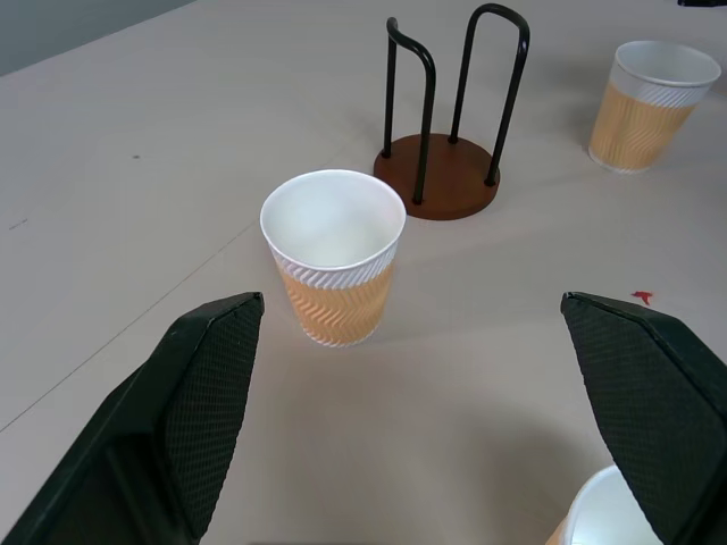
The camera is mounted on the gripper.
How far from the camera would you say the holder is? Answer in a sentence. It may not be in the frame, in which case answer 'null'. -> The depth of the holder is 365 millimetres.
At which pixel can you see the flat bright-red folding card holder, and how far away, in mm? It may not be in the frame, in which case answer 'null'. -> null
